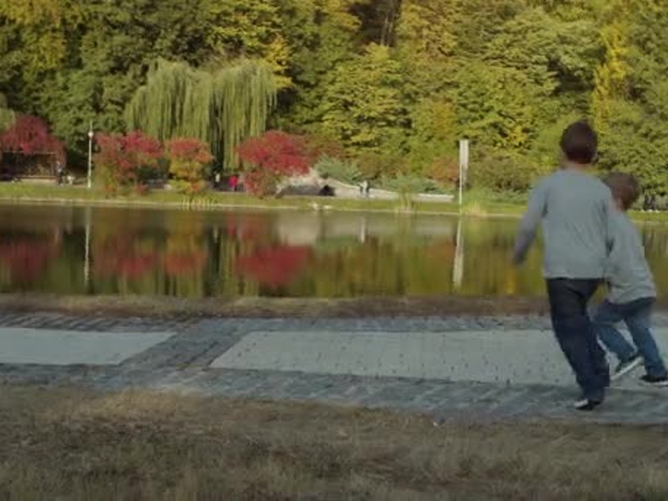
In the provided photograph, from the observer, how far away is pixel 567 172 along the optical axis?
17.0 ft

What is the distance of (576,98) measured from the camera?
49.0 m

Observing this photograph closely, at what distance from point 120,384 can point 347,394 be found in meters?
1.31

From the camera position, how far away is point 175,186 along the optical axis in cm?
3819

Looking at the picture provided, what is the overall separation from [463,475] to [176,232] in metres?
18.7

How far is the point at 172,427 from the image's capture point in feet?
15.1

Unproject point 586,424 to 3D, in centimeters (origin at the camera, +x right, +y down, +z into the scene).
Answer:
(123, 84, 488)

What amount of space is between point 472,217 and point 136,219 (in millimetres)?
13090

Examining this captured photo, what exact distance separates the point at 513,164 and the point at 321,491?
40.4 meters

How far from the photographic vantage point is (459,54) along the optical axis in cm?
4847

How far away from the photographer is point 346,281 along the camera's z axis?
13876 millimetres

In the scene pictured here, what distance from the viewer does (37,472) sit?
3.66 m

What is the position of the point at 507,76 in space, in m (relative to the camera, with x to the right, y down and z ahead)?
(7.91, -7.92, 45.98)

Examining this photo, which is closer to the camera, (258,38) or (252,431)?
(252,431)

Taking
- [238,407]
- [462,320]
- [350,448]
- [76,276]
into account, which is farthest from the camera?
[76,276]

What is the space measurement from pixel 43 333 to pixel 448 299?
4025mm

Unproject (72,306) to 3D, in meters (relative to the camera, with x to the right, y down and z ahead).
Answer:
(-2.34, 0.50, 9.13)

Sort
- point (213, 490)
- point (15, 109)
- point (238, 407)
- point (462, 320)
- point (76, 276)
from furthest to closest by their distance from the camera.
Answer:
point (15, 109) > point (76, 276) > point (462, 320) > point (238, 407) > point (213, 490)

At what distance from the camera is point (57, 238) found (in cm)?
1933

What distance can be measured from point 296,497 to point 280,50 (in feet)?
145

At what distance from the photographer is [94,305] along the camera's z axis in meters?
9.27

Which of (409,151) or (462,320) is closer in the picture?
(462,320)
